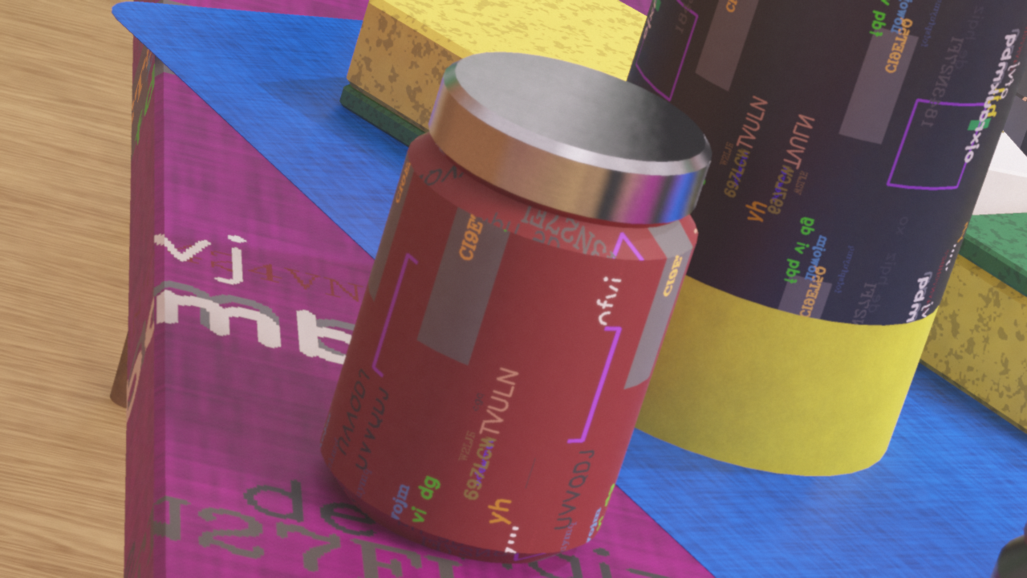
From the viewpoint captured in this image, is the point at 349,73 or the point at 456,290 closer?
the point at 456,290

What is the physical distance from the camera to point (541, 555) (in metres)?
0.81

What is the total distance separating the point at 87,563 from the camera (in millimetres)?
2451

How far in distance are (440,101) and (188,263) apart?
5.50 inches

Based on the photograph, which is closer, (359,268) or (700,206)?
(700,206)

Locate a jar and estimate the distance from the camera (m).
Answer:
(516, 308), 0.785 m

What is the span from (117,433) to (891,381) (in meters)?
1.77

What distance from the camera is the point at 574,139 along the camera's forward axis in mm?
781

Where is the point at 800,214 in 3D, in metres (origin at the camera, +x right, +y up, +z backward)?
(0.065, 0.017, -0.877)

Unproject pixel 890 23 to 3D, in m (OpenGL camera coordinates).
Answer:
(0.084, 0.059, -0.861)

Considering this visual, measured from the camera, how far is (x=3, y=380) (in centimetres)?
266.6

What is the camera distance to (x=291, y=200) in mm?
975

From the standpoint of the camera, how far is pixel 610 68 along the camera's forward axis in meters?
1.04

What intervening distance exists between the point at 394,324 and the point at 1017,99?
0.40 meters

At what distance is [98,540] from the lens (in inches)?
97.83

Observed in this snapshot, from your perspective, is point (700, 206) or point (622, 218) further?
point (700, 206)

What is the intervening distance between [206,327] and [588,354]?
0.414 ft

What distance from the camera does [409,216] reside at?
796 millimetres
